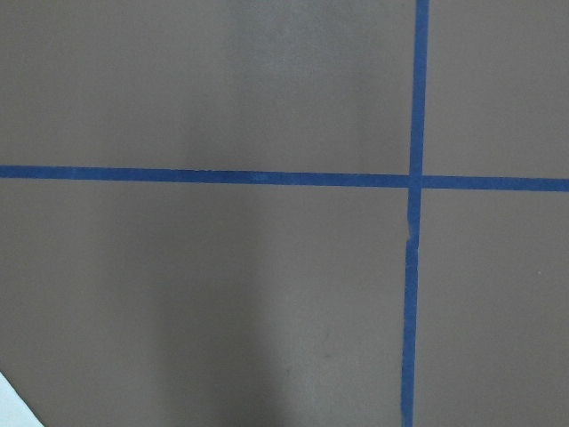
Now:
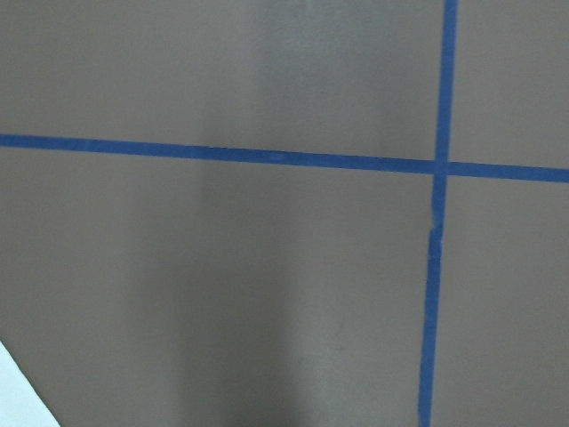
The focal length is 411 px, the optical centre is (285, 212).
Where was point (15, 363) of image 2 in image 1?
out of view
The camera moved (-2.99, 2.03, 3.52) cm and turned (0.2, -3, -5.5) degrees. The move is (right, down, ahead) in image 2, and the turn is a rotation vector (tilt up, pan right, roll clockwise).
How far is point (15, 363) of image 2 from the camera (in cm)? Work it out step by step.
In image 1: out of view, so can't triangulate
Depth ≈ 30.2 cm
